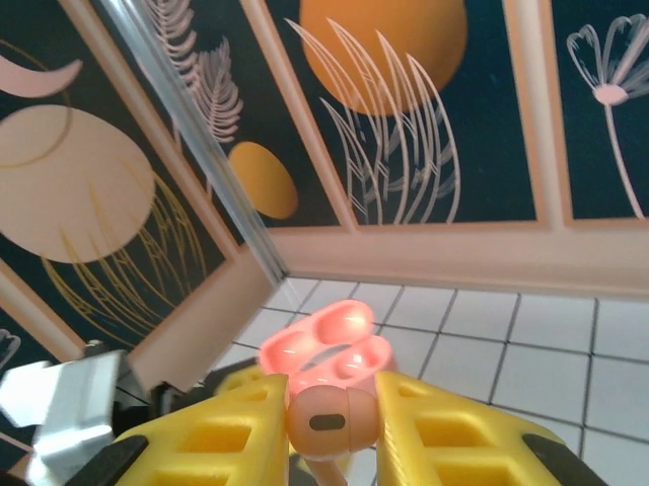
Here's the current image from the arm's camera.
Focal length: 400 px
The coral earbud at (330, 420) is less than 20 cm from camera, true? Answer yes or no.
yes
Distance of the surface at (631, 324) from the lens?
The surface at (631, 324) sits about 50.6 cm away.
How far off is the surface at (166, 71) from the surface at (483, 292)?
It comes to 69.2 cm.
